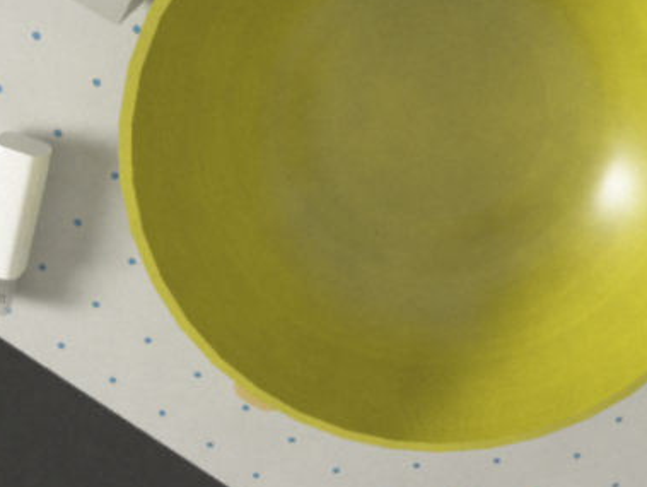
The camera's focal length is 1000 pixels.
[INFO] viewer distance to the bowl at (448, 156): 0.300 m
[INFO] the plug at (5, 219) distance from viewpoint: 0.304 m
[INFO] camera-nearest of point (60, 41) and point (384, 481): point (60, 41)
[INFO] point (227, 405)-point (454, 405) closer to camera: point (454, 405)
